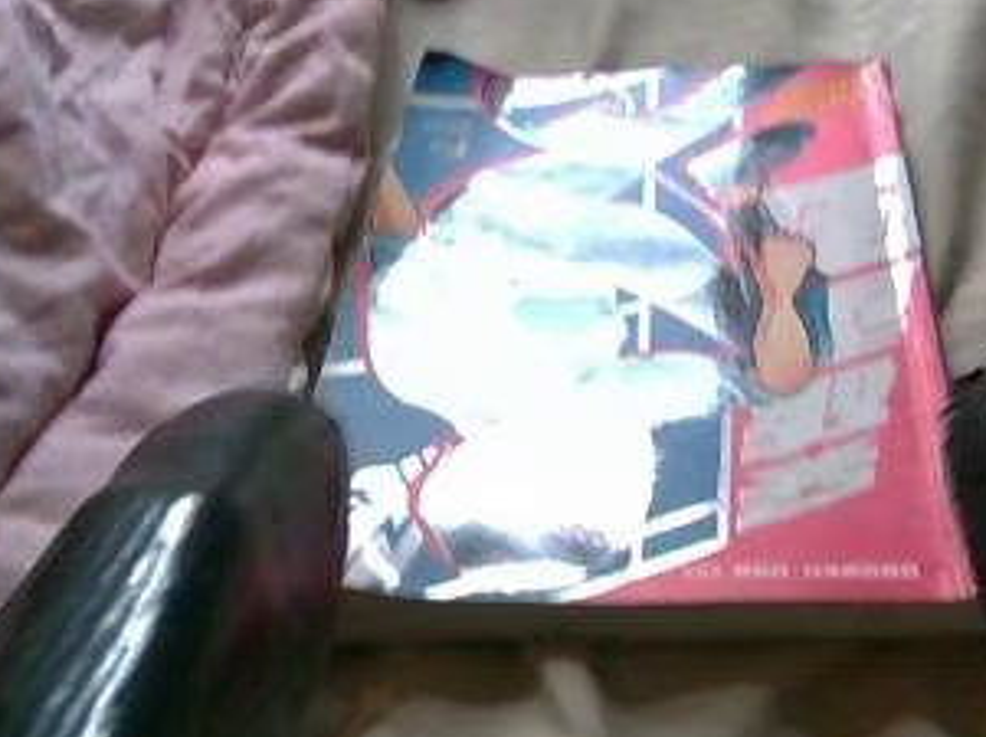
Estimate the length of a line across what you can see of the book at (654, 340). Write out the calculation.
Physical size ≈ 14.8 cm
Edge pixels: (335, 340), (938, 340)
Apparent size = 938 - 335 = 603 px
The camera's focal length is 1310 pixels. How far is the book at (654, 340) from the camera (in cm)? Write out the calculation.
Distance from the camera = focal length * physical size / apparent size = 1310 * 14.8 / 603 = 32.2 cm
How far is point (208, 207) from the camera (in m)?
0.360
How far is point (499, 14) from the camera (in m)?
0.463
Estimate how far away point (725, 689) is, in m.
0.262
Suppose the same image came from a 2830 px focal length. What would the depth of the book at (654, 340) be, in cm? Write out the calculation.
Distance from the camera = focal length * physical size / apparent size = 2830 * 14.8 / 603 = 69.5 cm
